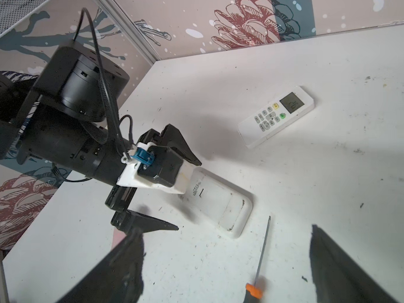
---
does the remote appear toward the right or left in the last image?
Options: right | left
right
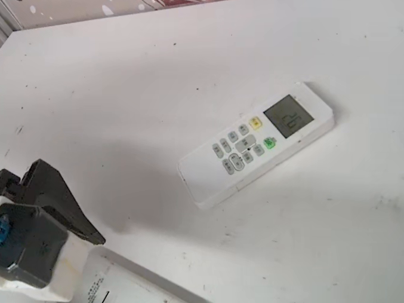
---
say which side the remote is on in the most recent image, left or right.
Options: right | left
right
